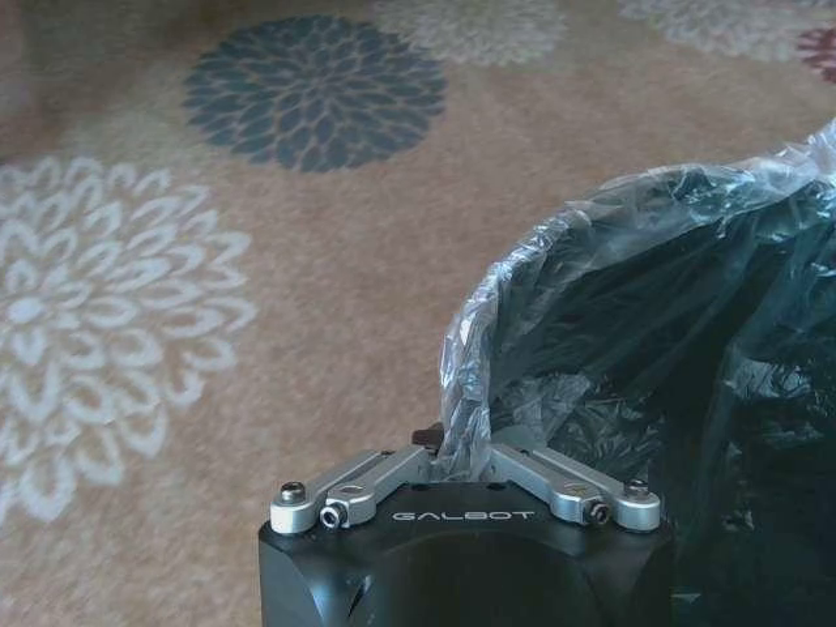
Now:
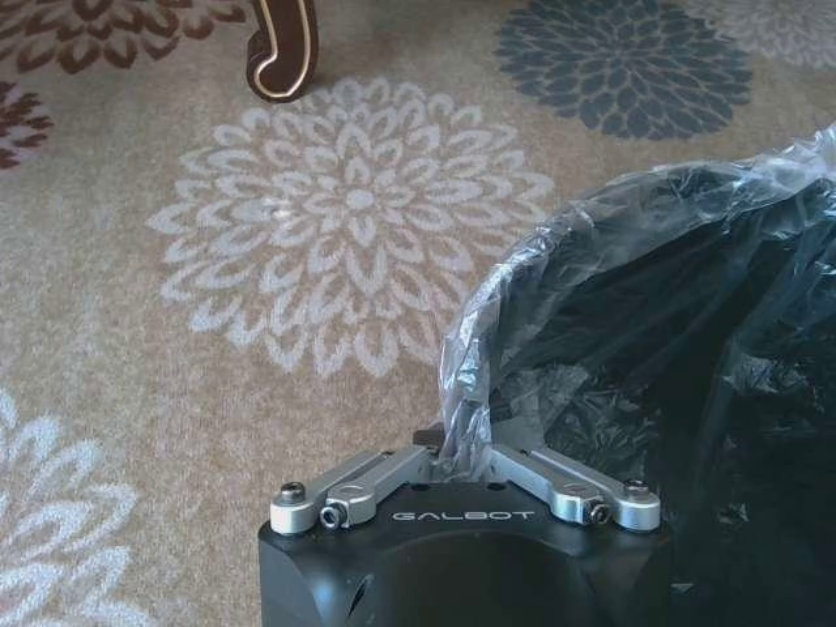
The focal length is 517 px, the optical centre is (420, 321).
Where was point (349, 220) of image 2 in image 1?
[12, 337]
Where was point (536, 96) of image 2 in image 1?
[229, 145]
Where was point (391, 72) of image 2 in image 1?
[60, 149]
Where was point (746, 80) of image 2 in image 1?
[440, 89]
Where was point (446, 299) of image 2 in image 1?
[131, 403]
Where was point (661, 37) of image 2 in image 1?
[358, 58]
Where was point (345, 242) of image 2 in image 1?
[8, 365]
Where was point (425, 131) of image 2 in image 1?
[103, 211]
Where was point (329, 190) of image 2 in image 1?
out of view
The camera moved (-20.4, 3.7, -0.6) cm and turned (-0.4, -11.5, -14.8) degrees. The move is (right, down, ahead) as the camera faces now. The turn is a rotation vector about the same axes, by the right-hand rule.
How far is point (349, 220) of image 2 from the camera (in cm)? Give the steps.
Match in image 1: (12, 337)
Lens distortion: small
With the camera's turn undone = (12, 337) rotated by (0.4, 11.5, 14.8) degrees = (166, 252)
Parallax in x = 166 - 349 = -183 px
Pixels from centre = 166 - 420 = -254 px
Depth = (focal length * move right - pixels from centre * move ahead) / parallax = (517 * (-20.4) - (-254) * (-0.6)) / (-183) = (-10546.8 - 152.4) / (-183) = -10699.2 / (-183) = 58.5 cm
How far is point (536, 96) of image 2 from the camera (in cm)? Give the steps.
Match in image 1: (229, 145)
Lens distortion: small
With the camera's turn undone = (229, 145) rotated by (0.4, 11.5, 14.8) degrees = (387, 120)
Parallax in x = 387 - 536 = -149 px
Pixels from centre = 387 - 420 = -33 px
Depth = (focal length * move right - pixels from centre * move ahead) / parallax = (517 * (-20.4) - (-33) * (-0.6)) / (-149) = (-10546.8 - 19.8) / (-149) = -10566.6 / (-149) = 70.9 cm
